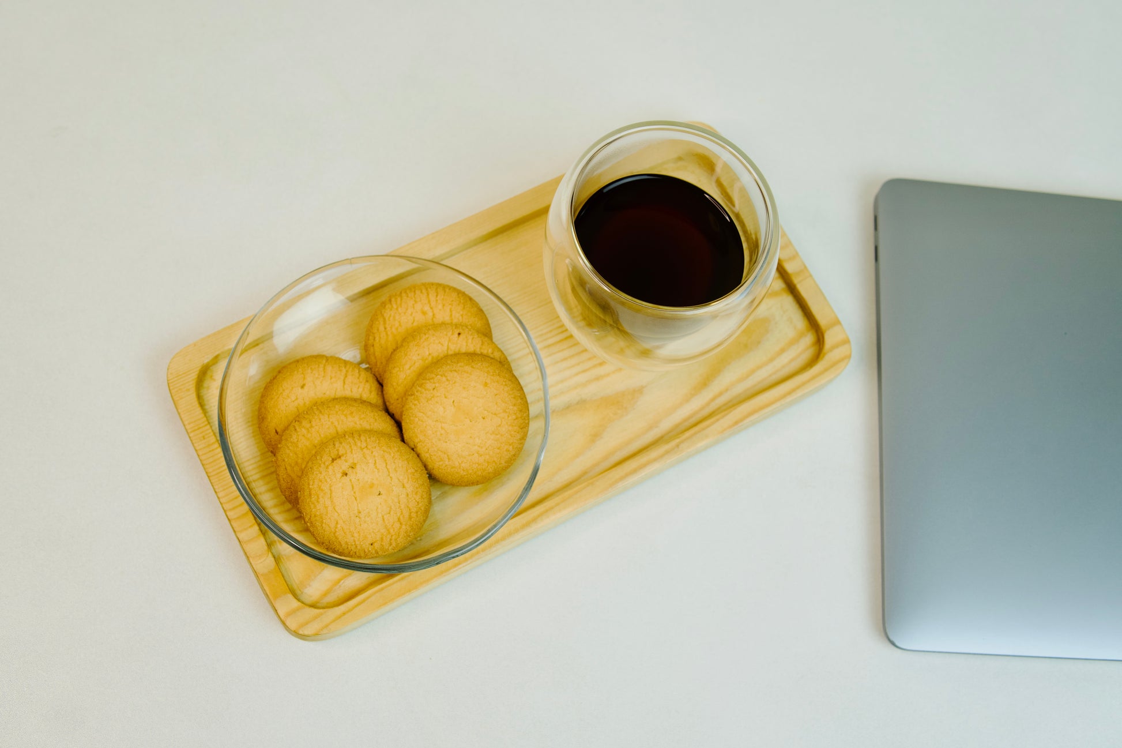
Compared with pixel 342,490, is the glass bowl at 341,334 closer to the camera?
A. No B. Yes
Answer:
A
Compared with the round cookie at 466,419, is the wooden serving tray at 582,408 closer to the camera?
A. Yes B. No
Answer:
B
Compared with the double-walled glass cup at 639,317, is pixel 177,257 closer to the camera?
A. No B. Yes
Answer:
A
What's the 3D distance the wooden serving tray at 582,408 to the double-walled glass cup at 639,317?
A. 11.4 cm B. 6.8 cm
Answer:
B
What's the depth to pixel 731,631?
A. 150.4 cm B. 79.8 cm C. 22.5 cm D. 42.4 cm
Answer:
D
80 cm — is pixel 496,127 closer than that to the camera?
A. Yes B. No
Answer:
A
